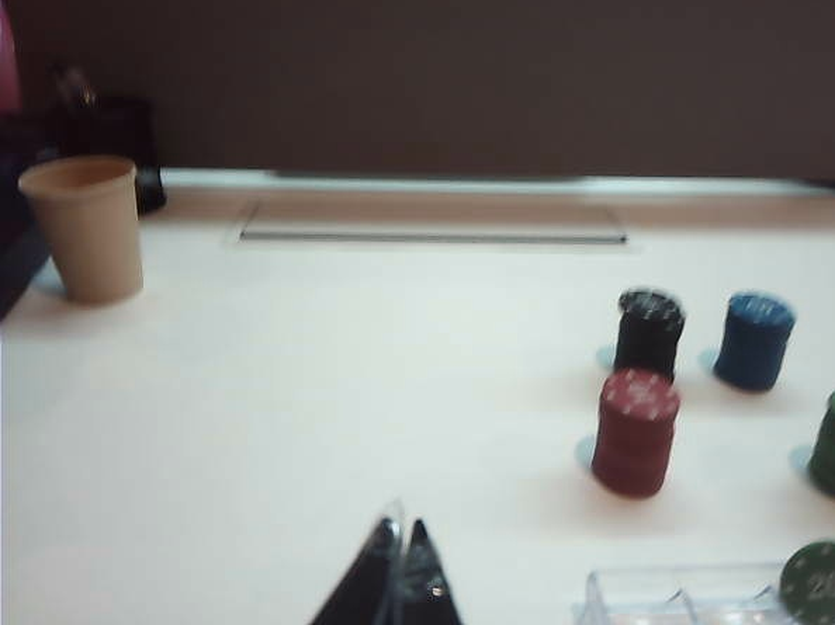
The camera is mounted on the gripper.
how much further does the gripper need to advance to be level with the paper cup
351 mm
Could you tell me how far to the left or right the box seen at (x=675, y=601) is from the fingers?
right 103 mm
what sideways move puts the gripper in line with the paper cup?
left 258 mm
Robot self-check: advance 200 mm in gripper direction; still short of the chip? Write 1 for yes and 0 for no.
0
